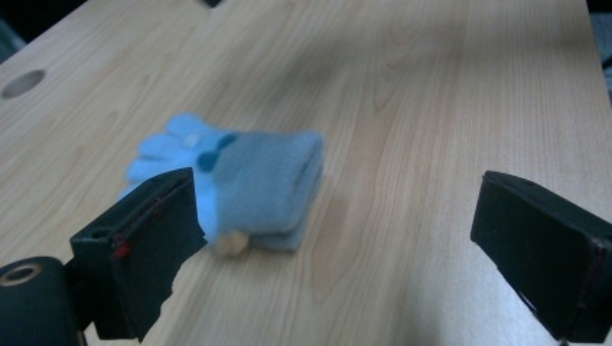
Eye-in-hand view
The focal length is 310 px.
lens-to-point at 429,90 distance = 21.2 cm
which farther the point at 440,195 vs the point at 282,107 = the point at 282,107
farther one between the point at 145,313 and the point at 282,316 = the point at 282,316
